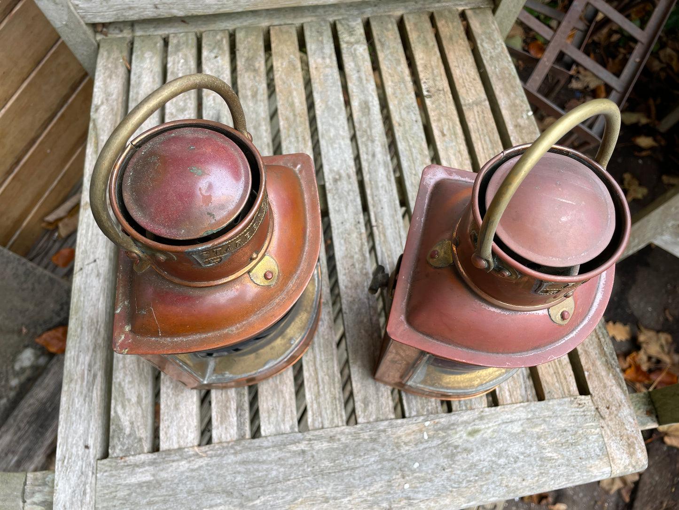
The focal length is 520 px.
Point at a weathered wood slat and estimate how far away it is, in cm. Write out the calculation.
Position in the image: (136, 369)
Endpoints: (129, 453), (146, 39)
Size in pixels = √((146 − 129)² + (453 − 39)²) = 414 px
Physical size ≈ 38.8 cm
Depth = focal length × physical size ÷ size in pixels = 520 × 38.8 ÷ 414 = 48.7 cm
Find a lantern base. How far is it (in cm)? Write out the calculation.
Position in the image: (250, 351)
Endpoints: (180, 381), (320, 315)
Size in pixels = √((320 − 180)² + (381 − 315)²) = 155 px
Physical size ≈ 14.2 cm
Depth = focal length × physical size ÷ size in pixels = 520 × 14.2 ÷ 155 = 47.6 cm
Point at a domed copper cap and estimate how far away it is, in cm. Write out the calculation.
Position in the image: (555, 212)
Endpoints: (489, 185), (612, 235)
Size in pixels = √((612 − 489)² + (235 − 185)²) = 133 px
Physical size ≈ 7.6 cm
Depth = focal length × physical size ÷ size in pixels = 520 × 7.6 ÷ 133 = 29.7 cm
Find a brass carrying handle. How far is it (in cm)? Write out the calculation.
Position in the image: (130, 129)
Endpoints: (92, 213), (206, 75)
Size in pixels = √((206 − 92)² + (213 − 75)²) = 179 px
Physical size ≈ 10.1 cm
Depth = focal length × physical size ÷ size in pixels = 520 × 10.1 ÷ 179 = 29.3 cm
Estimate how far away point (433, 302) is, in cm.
35.4
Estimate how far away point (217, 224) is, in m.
0.299
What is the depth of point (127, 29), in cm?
63.1
